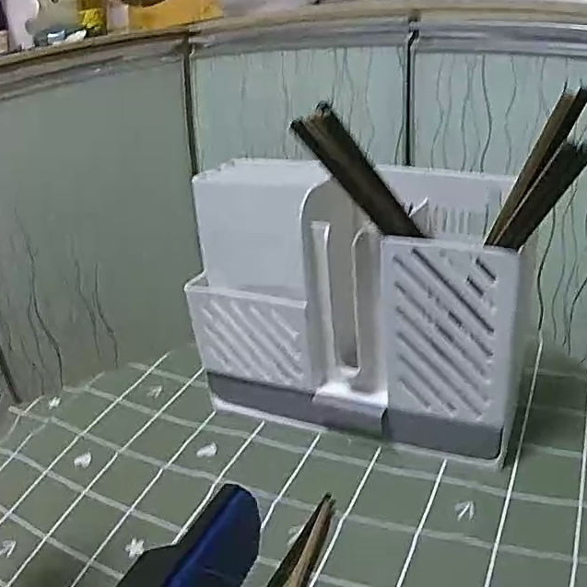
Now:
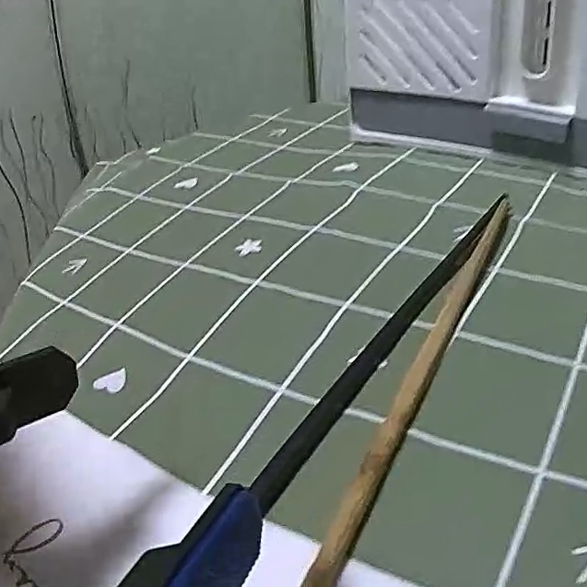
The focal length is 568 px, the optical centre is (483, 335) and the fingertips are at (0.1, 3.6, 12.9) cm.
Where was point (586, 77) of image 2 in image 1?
[393, 375]
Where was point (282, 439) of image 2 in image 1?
out of view
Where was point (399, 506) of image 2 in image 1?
out of view
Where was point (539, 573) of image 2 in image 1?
out of view
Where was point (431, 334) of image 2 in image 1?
out of view
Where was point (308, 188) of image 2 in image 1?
[177, 477]
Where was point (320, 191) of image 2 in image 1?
[186, 481]
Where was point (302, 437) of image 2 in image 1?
out of view
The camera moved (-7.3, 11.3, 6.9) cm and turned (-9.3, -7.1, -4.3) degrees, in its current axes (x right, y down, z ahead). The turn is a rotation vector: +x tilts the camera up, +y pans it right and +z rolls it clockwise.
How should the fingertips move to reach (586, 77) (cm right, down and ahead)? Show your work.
Match in image 1: (393, 375)
Lens distortion: too large to triangulate
Estimated depth ≈ 30.2 cm
Right of the camera ≈ 6.0 cm
Down from the camera ≈ -15.0 cm
Offset = (right, down, depth) - fingertips = (6.0, -15.0, 30.2) - (0.1, 3.6, 12.9) = (5.9, -18.6, 17.3) cm
If I closed now, would that point be between the fingertips? no
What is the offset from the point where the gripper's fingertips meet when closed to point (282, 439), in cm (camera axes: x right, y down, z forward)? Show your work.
Match in image 1: out of view, so can't triangulate
Estimated depth ≈ 18.1 cm
Right of the camera ≈ -6.8 cm
Down from the camera ≈ 3.5 cm
Offset = (right, down, depth) - fingertips = (-6.8, 3.5, 18.1) - (0.1, 3.6, 12.9) = (-6.9, -0.1, 5.2) cm
If I closed now, would that point be between the fingertips? no
